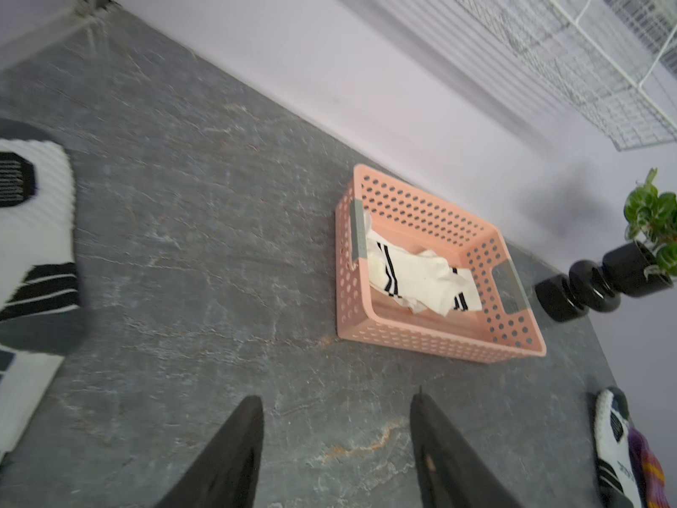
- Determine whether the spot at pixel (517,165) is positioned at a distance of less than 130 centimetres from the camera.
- yes
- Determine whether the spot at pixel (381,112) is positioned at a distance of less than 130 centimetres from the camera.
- yes
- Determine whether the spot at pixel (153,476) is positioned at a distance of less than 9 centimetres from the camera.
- no
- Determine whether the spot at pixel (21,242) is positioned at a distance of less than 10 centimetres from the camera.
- no
